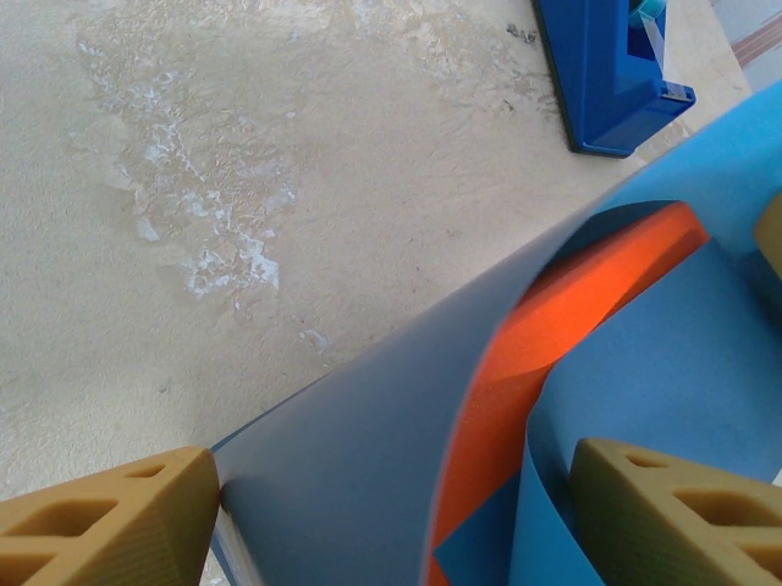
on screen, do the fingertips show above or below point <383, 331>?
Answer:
below
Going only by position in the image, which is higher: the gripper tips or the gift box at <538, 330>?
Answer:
the gift box at <538, 330>
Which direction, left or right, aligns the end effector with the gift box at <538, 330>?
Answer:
right
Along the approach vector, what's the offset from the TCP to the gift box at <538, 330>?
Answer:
0.7 in
